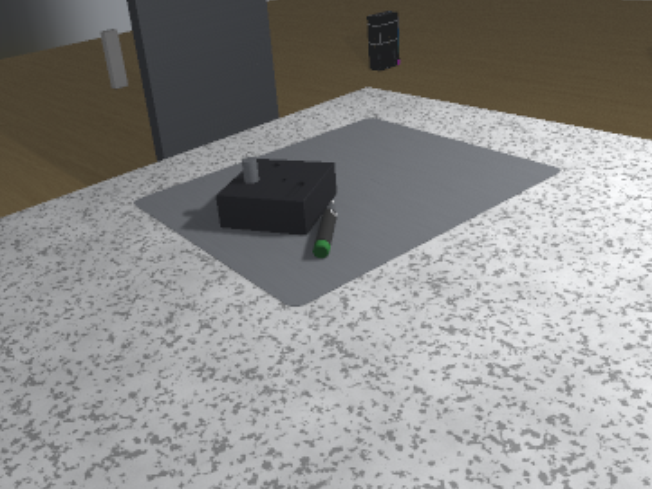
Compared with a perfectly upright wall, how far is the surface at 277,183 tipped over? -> Approximately 90 degrees
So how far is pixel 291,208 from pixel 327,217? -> Approximately 1.3 inches
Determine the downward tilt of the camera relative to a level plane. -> Approximately 29 degrees
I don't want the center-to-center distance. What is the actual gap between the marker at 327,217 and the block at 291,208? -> Approximately 0.2 inches
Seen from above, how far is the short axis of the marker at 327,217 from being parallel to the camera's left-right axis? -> Approximately 9 degrees
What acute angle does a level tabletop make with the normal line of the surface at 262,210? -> Approximately 0 degrees
